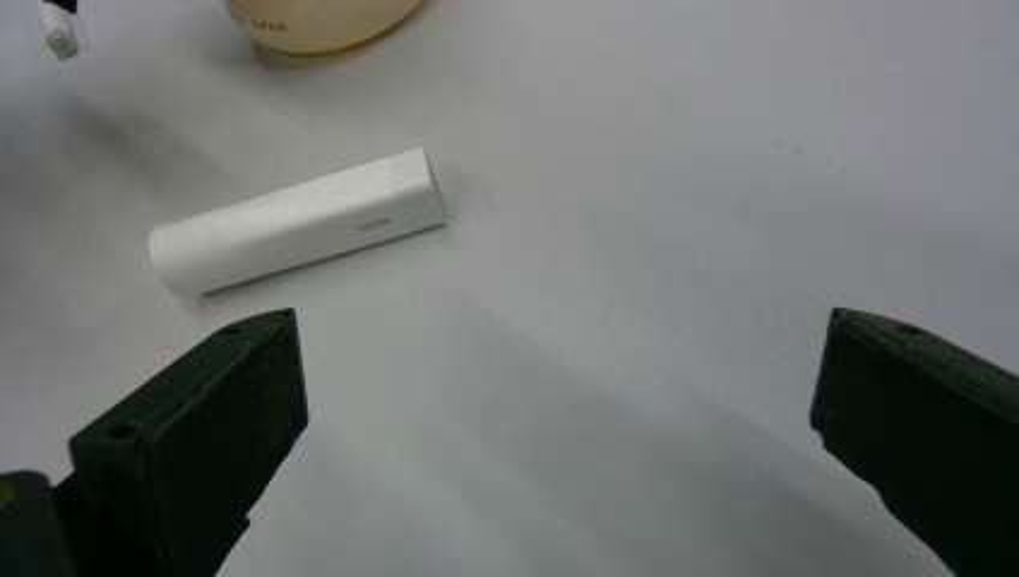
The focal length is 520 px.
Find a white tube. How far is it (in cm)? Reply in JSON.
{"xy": [373, 203], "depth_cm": 15.8}
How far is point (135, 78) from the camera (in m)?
0.262
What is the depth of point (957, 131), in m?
0.154
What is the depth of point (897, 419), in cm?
7.2
